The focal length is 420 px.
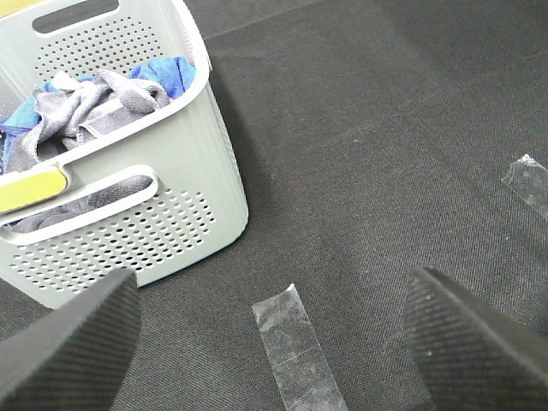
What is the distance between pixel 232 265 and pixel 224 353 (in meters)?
0.086

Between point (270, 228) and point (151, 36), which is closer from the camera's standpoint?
point (270, 228)

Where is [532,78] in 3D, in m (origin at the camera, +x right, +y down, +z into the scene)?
(0.314, -0.131, 0.516)

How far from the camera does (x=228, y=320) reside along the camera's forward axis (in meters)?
0.391

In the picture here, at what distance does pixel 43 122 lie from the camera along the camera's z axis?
398 millimetres

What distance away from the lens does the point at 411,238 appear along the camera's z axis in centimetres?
40.9

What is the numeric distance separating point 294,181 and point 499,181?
211 millimetres

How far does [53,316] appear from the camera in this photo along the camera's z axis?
89 mm

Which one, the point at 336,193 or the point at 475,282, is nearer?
the point at 475,282

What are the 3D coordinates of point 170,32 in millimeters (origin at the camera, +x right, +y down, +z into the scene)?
(-139, -211, 582)

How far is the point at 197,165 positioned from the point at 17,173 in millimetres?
124

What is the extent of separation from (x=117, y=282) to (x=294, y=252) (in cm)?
32.8

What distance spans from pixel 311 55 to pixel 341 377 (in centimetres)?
46.1

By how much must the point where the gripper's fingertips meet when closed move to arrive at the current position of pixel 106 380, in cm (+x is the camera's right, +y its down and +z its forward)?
(-3.9, 1.3, -2.1)

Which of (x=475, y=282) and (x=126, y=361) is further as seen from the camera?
(x=475, y=282)

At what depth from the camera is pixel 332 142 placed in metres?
0.513

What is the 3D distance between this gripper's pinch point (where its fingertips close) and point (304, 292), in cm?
28.3

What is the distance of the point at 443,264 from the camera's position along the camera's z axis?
1.265 ft

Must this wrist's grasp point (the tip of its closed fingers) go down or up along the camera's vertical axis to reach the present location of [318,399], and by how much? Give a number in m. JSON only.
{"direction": "down", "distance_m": 0.136}

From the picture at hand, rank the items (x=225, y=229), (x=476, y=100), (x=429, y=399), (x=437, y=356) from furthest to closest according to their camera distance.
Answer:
(x=476, y=100)
(x=225, y=229)
(x=429, y=399)
(x=437, y=356)

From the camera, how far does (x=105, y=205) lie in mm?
327

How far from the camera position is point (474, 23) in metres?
0.610

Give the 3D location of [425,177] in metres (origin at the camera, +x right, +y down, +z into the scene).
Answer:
(0.163, -0.010, 0.452)

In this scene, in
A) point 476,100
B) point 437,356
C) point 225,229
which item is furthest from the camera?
point 476,100

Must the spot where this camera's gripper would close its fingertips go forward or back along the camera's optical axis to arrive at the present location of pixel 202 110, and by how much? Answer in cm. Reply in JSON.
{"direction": "forward", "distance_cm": 19.6}

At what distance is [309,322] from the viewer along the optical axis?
1.231ft

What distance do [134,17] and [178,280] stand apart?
0.373 meters
